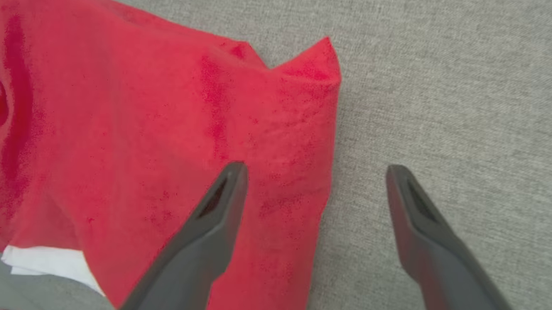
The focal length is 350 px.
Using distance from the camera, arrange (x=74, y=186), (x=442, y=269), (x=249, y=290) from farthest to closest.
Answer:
(x=74, y=186)
(x=249, y=290)
(x=442, y=269)

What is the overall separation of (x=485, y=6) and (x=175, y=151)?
0.156 m

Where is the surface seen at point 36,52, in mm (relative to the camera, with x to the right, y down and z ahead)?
(-122, -53, 183)

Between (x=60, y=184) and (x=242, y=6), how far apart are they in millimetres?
135

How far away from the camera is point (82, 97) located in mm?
175

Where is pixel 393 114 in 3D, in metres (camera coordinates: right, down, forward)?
(0.056, -0.019, 0.162)

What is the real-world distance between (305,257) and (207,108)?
0.241 feet

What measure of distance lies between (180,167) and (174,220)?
24 millimetres

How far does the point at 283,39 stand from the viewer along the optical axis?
0.189 m

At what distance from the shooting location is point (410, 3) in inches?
6.57

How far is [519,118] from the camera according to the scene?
0.142m

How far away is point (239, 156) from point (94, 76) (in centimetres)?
8.9

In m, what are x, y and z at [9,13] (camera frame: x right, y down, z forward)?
(-0.133, -0.071, 0.177)

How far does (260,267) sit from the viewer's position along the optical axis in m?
0.147

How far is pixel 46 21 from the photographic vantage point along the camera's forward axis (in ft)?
0.586

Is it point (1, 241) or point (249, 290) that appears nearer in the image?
point (249, 290)

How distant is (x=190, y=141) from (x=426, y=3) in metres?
0.131

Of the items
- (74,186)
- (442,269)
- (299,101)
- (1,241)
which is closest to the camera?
(442,269)

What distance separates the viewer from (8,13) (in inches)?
6.95

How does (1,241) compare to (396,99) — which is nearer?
(396,99)

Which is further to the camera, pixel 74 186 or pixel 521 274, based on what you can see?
pixel 74 186

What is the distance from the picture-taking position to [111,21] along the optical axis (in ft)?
0.510

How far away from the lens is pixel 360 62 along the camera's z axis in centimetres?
17.1
